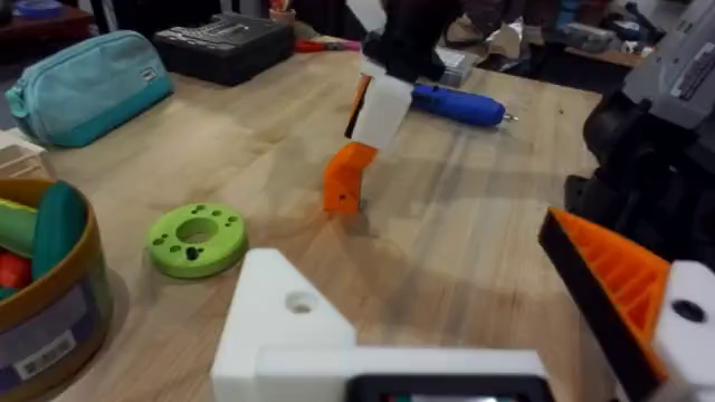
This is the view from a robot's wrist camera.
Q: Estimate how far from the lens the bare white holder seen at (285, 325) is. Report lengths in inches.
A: about 4.9 inches
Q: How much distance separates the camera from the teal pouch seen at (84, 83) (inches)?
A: about 20.3 inches
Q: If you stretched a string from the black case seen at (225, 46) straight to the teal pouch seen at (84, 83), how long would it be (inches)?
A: about 9.3 inches
